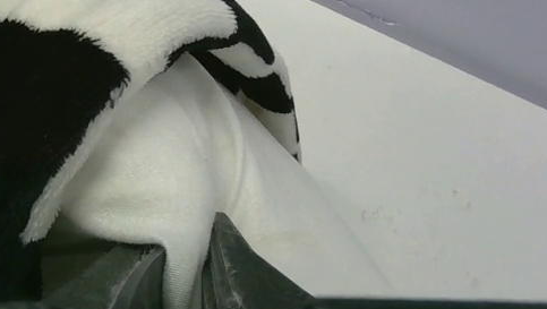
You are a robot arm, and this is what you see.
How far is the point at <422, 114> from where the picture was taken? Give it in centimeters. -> The camera is 53.4 cm from the point at <422, 114>.
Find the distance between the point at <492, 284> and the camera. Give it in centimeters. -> The camera is 44.3 cm from the point at <492, 284>.
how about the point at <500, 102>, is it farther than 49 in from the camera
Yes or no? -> No.
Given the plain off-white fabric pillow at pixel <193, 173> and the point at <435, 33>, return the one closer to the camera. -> The plain off-white fabric pillow at pixel <193, 173>, I think.
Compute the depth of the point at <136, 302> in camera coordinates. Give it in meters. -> Maybe 0.079 m.
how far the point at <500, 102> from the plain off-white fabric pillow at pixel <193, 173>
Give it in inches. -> Best guess: 20.6 in.
